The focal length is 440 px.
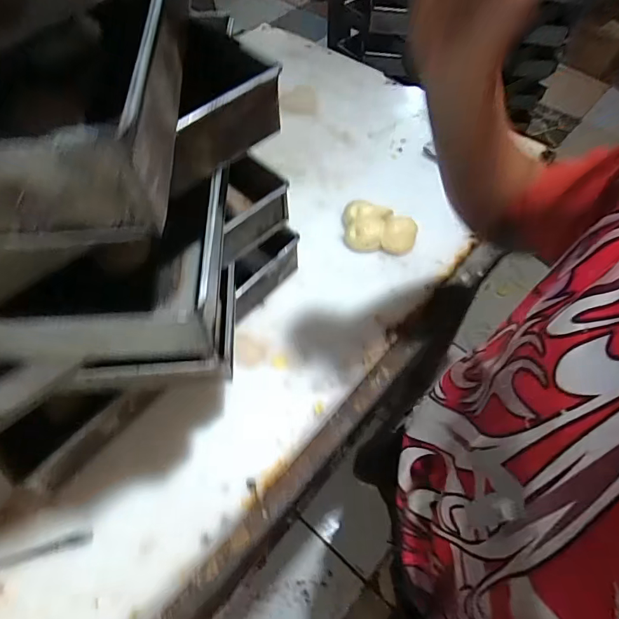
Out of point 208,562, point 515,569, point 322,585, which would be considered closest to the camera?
point 515,569

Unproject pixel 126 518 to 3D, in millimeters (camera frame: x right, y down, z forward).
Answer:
(-189, 216, 459)

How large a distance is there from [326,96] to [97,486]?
75.8 cm

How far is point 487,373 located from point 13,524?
485mm

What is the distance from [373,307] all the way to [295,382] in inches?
5.87

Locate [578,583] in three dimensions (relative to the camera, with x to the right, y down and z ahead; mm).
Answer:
(132, 134, 218)

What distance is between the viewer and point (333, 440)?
1.692 feet

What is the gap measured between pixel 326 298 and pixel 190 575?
0.353m

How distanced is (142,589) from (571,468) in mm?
402

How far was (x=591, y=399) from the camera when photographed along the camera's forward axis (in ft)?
0.764

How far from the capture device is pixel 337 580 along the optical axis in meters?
1.192

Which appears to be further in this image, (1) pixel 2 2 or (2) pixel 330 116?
(2) pixel 330 116

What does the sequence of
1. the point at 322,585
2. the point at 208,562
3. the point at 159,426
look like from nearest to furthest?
the point at 208,562 < the point at 159,426 < the point at 322,585

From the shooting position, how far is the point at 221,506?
469 millimetres

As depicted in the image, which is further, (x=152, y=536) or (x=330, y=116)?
(x=330, y=116)

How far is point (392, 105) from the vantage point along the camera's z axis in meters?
0.823

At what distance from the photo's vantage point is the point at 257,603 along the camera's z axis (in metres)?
1.154

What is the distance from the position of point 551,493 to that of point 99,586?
0.416 metres

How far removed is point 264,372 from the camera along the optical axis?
540mm

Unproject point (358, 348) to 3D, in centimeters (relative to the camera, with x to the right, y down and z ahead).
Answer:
(6.2, 4.9, 56.0)

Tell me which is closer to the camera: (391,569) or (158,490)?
(158,490)

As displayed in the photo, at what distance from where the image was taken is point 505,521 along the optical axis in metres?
0.282

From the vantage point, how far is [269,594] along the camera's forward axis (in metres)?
1.164
